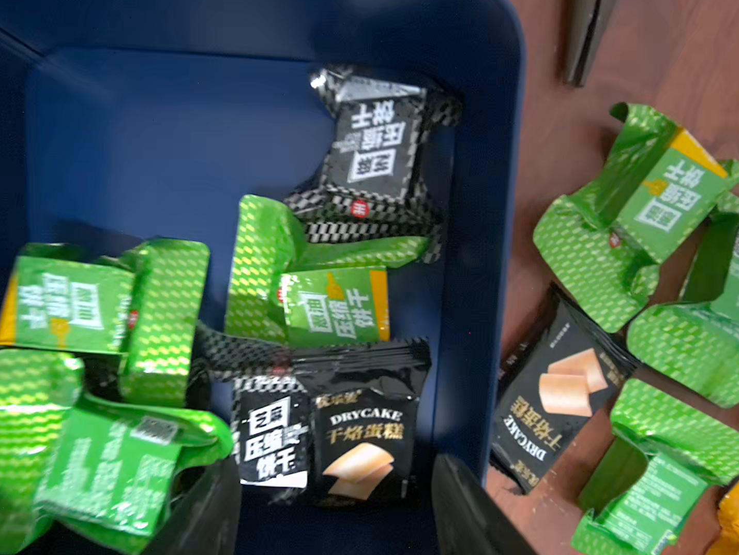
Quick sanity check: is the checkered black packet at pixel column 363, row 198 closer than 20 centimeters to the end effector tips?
Yes
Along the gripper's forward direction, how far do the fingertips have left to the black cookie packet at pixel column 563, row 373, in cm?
6.2 centimeters
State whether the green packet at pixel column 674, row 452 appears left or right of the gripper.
Right
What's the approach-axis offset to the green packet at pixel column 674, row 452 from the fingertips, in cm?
5.1 centimeters
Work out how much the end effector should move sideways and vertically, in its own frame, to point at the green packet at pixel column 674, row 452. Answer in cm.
Right: 15.4 centimeters, down: 5.0 centimeters
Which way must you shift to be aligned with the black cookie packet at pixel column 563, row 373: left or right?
Right
